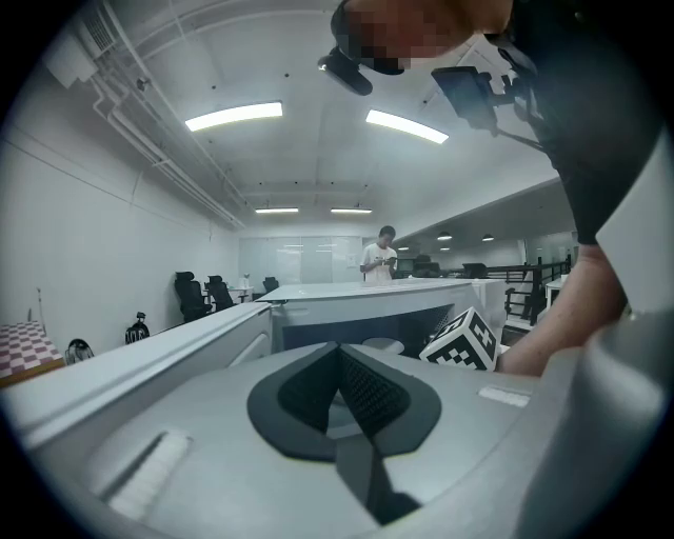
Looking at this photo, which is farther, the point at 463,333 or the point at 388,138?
the point at 388,138

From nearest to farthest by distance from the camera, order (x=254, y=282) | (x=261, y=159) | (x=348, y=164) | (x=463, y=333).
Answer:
(x=463, y=333) → (x=261, y=159) → (x=348, y=164) → (x=254, y=282)

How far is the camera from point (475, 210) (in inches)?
100.35

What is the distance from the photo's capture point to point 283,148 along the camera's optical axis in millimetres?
3005

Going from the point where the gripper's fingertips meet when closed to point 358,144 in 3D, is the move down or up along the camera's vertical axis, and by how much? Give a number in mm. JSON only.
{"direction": "up", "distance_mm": 2792}

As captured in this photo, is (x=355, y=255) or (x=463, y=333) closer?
(x=463, y=333)

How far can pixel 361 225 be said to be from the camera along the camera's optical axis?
6.05 meters

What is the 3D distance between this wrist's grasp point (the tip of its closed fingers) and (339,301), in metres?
0.09

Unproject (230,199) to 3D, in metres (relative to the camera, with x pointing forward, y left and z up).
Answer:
(4.503, 3.555, 2.265)

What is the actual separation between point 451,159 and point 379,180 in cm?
222.6

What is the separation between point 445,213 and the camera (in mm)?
3326

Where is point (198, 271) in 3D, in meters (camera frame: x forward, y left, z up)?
(3.260, 3.466, -0.102)

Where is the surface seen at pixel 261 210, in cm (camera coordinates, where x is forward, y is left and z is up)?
(425.4, 218.7, 167.3)

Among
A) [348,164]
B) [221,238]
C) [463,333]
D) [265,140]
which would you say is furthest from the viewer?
[221,238]

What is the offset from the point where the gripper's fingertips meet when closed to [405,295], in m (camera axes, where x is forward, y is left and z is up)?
(0.112, -0.094, 0.012)

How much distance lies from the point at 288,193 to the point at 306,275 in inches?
114.33

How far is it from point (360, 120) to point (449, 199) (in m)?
2.63

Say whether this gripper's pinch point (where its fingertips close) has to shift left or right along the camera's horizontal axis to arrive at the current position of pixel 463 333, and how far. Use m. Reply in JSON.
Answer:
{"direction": "right", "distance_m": 0.135}

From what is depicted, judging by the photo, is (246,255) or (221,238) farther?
(246,255)

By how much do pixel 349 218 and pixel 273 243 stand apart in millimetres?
3022

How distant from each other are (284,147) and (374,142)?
78.35 inches

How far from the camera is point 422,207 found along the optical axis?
4160 mm

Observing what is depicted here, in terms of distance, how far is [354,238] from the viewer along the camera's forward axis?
598.6 cm

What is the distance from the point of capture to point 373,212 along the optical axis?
6.24 metres

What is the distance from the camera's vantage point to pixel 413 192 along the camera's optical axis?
14.462 ft

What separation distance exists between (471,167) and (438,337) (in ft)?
13.23

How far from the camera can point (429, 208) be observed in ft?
12.82
